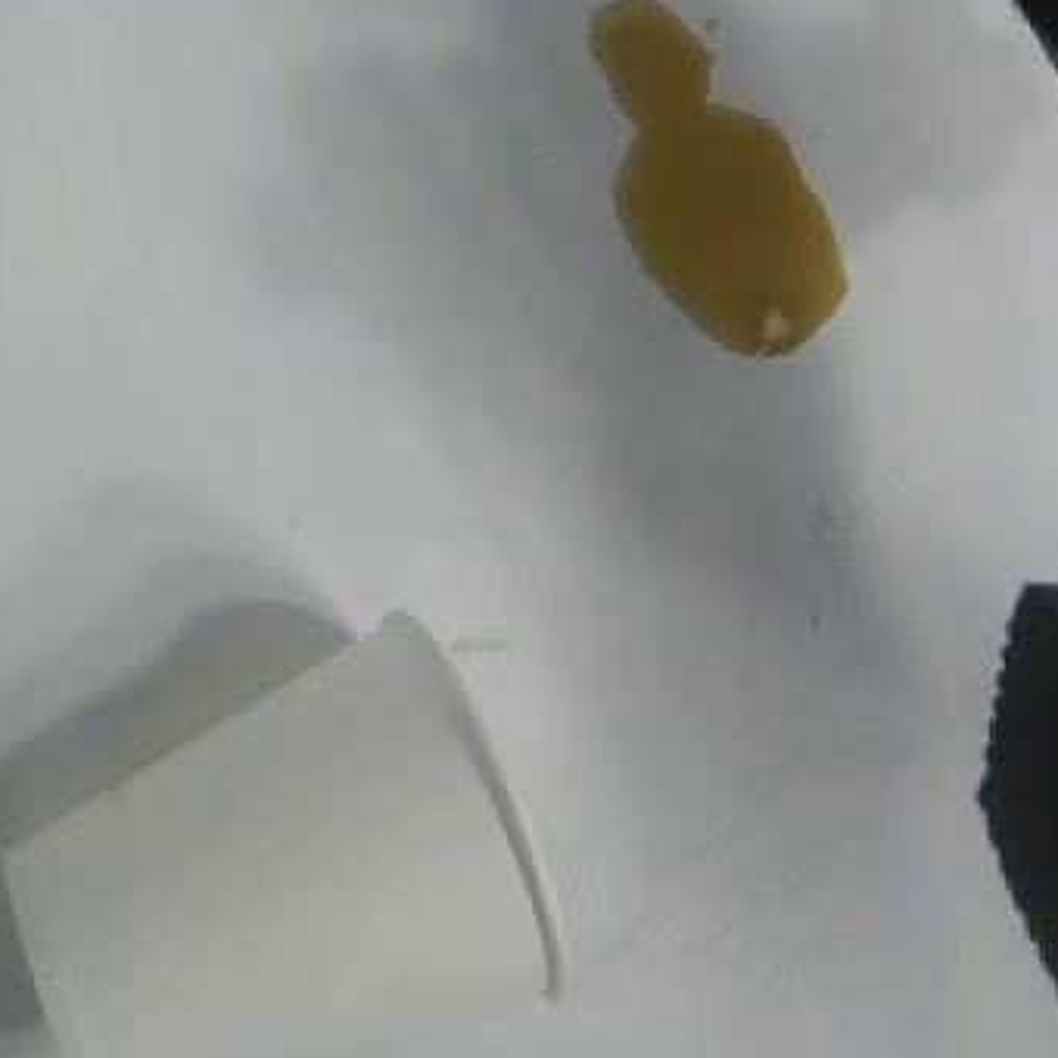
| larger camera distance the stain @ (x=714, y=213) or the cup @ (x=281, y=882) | The stain |
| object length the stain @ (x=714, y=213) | 3.6 in |
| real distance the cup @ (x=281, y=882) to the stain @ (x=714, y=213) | 7.2 in |
